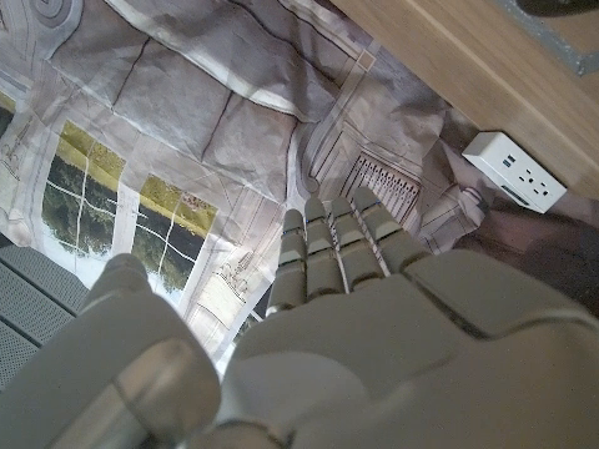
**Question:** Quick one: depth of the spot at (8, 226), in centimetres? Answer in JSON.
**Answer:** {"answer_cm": 64.6}

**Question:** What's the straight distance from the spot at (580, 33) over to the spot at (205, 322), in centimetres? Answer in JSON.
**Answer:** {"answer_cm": 75.5}

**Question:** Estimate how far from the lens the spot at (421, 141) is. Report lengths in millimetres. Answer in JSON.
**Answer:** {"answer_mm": 502}

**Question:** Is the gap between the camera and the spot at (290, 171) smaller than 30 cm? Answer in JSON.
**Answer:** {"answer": false}

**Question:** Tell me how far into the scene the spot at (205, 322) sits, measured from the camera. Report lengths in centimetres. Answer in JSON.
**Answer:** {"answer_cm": 70.4}

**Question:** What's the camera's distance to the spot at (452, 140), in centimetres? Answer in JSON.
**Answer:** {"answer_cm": 51.3}

